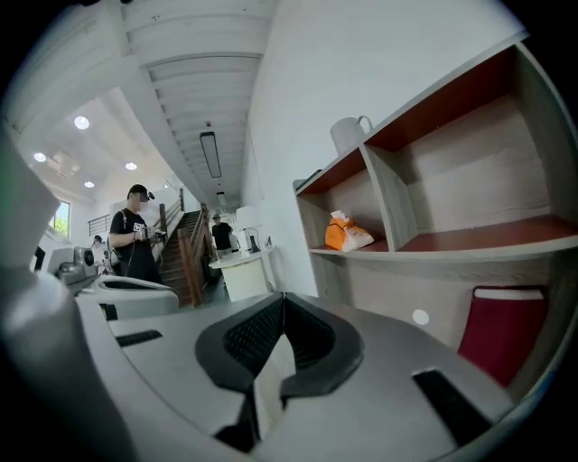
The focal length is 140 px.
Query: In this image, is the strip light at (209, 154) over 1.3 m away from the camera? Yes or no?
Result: yes
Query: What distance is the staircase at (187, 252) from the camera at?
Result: 1.93 m
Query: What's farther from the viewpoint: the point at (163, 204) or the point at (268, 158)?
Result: the point at (163, 204)
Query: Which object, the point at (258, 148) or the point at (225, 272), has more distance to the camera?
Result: the point at (258, 148)
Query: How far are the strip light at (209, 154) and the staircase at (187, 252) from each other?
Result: 1.59 m
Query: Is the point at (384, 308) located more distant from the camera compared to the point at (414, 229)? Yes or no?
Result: yes
